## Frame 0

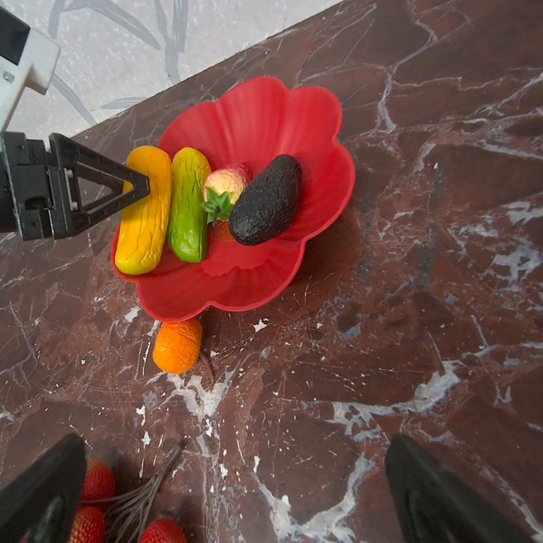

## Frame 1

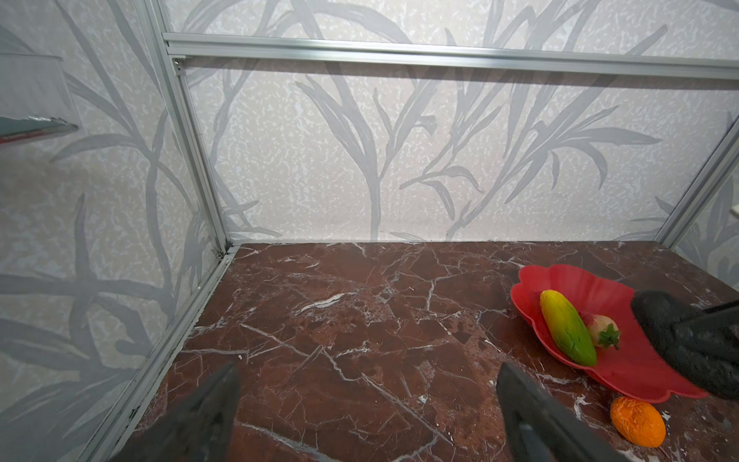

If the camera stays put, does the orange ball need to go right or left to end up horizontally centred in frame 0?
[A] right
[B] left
A
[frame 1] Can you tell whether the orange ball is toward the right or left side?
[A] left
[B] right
B
